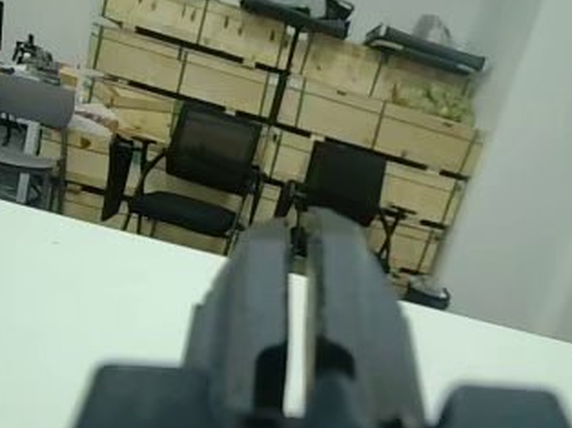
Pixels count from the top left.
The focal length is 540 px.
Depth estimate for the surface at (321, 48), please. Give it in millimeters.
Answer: About 2726 mm from the camera.
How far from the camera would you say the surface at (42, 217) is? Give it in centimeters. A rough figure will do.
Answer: Maybe 59 cm.
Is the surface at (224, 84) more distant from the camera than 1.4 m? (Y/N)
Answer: Y
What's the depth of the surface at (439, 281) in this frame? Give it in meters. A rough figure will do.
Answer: It's 2.59 m away.
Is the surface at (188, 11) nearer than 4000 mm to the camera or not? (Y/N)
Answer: Y
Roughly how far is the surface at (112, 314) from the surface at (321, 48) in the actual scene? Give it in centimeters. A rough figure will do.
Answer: Roughly 250 cm in a straight line.
